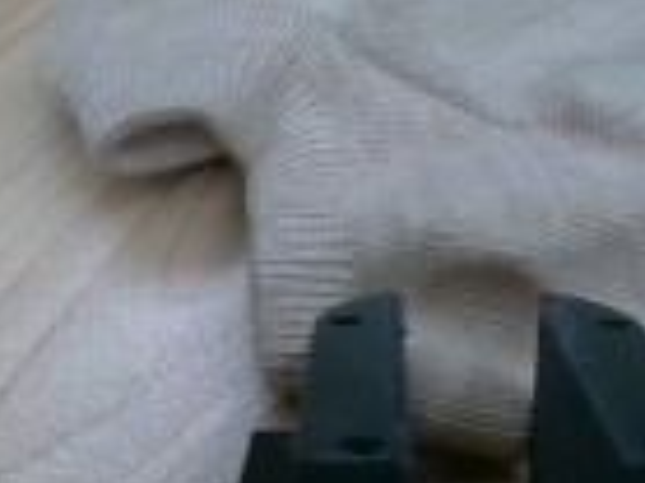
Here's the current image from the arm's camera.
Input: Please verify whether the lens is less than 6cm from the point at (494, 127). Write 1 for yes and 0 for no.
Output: 0
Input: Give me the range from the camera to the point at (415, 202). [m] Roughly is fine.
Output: 0.10m from the camera.
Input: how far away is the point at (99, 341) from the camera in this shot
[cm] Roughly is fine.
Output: 12cm or so.
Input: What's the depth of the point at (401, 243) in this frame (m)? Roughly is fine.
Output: Roughly 0.10m.
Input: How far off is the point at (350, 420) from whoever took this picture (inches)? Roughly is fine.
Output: The point at (350, 420) sits about 3in away.
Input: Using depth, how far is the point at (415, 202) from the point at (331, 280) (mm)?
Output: They're about 12mm apart.
